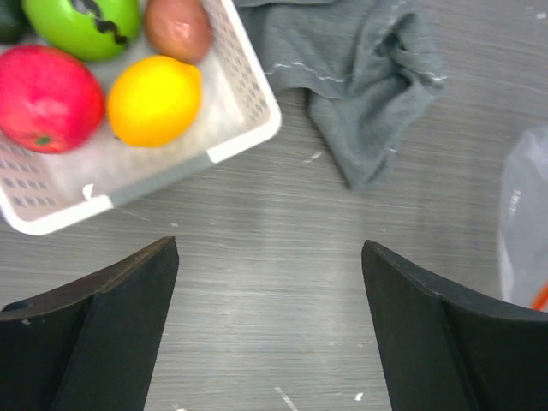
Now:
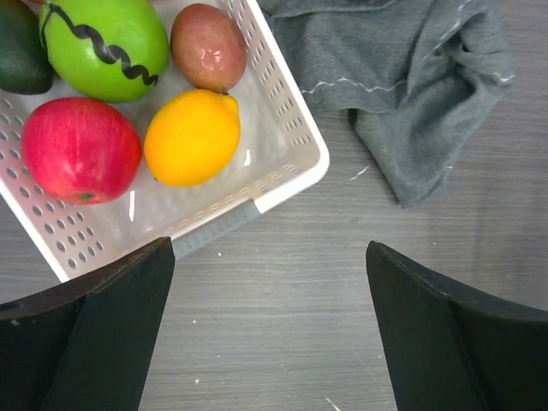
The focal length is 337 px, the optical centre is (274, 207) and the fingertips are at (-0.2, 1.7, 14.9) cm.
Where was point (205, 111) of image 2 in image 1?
[168, 71]
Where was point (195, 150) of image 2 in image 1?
[156, 107]
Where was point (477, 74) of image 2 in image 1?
[413, 73]
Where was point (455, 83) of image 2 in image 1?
[397, 82]
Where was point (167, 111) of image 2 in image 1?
[133, 69]
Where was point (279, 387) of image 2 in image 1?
[227, 372]
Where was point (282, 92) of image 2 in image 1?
[241, 62]
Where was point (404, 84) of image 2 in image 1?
[351, 74]
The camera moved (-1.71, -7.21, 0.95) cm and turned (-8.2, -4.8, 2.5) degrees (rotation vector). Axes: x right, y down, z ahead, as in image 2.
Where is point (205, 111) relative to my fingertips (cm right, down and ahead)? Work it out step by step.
Same point in image 1: (168, 71)
Lens distortion: small
Corrected for the turn = (168, 71) rotated by (8.2, 4.8, -2.5) degrees = (185, 20)
Parallax in y = 20 - 111 = -91 px
Pixels from centre = 20 - 207 = -187 px
Depth = (focal length * move down - pixels from centre * move ahead) / parallax = (337 * (-7.21) - (-187) * 0.95) / (-91) = (-2429.77 - (-177.65)) / (-91) = -2252.12 / (-91) = 24.7 cm
Right of the camera = (x - centre x) * depth / focal length = (205 - 274) * 24.7 / 337 = -5.1 cm
Down from the camera = (y - centre y) * depth / focal length = (111 - 207) * 24.7 / 337 = -7.0 cm
From the fingertips = (right, down, depth) - fingertips = (-5.1, -7.0, 24.7) - (-0.2, 1.7, 14.9) = (-4.9, -8.7, 9.8) cm
Would the fingertips close on that exact spot? no
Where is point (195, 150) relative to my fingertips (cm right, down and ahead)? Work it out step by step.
Same point in image 1: (156, 107)
Lens distortion: small
Corrected for the turn = (156, 107) rotated by (8.2, 4.8, -2.5) degrees = (176, 60)
Parallax in y = 60 - 150 = -90 px
Pixels from centre = 60 - 207 = -147 px
Depth = (focal length * move down - pixels from centre * move ahead) / parallax = (337 * (-7.21) - (-147) * 0.95) / (-90) = (-2429.77 - (-139.65)) / (-90) = -2290.12 / (-90) = 25.4 cm
Right of the camera = (x - centre x) * depth / focal length = (195 - 274) * 25.4 / 337 = -6.0 cm
Down from the camera = (y - centre y) * depth / focal length = (150 - 207) * 25.4 / 337 = -4.3 cm
From the fingertips = (right, down, depth) - fingertips = (-6.0, -4.3, 25.4) - (-0.2, 1.7, 14.9) = (-5.8, -6.0, 10.5) cm
Would the fingertips close on that exact spot? no
